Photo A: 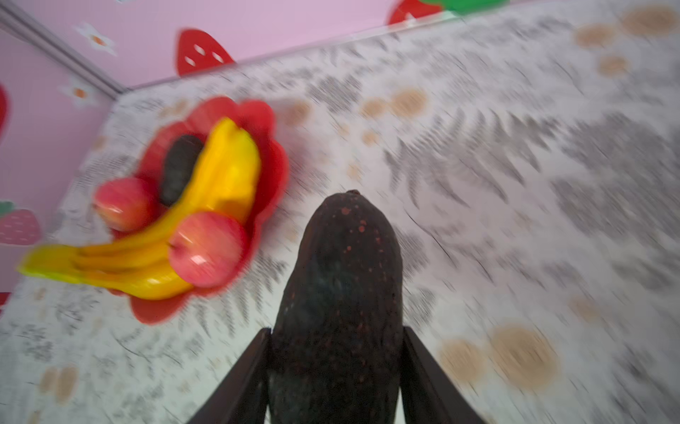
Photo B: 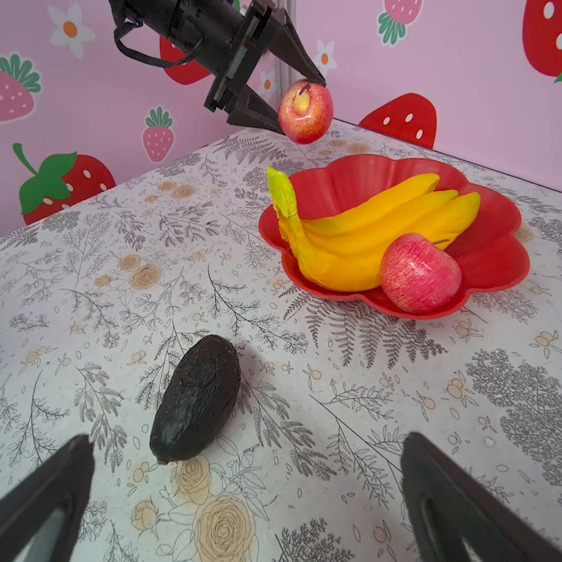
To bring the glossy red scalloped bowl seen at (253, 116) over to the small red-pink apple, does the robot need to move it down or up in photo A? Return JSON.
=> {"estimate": "down"}
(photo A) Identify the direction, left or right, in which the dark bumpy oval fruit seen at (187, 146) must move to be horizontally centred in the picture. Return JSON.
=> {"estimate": "right"}
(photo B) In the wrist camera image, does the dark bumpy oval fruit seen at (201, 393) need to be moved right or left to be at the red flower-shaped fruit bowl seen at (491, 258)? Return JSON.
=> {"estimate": "right"}
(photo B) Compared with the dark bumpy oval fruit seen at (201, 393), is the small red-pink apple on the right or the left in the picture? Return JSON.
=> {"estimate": "right"}
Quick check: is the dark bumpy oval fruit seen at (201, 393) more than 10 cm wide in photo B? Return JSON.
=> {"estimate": false}
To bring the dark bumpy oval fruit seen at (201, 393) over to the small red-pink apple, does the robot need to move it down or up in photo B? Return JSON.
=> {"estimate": "up"}
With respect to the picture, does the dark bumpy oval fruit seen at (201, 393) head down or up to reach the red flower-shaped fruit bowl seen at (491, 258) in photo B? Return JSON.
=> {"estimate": "up"}
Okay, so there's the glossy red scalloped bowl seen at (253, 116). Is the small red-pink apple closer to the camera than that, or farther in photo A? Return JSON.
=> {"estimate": "closer"}
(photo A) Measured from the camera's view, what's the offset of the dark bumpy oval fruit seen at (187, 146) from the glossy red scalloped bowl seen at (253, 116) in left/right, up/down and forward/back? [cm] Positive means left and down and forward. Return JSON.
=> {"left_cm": 9.0, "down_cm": 2.9, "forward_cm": 1.7}
